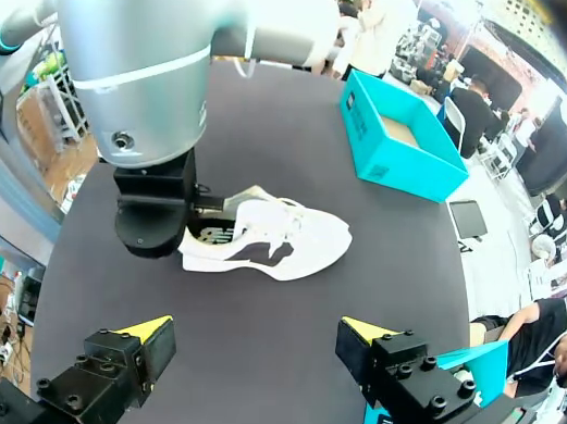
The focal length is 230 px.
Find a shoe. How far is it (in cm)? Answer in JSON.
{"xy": [279, 237], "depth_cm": 31.2}
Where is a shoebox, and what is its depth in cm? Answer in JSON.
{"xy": [405, 150], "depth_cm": 38.2}
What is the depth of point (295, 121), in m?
0.562
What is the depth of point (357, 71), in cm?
52.4
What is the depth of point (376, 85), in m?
0.550
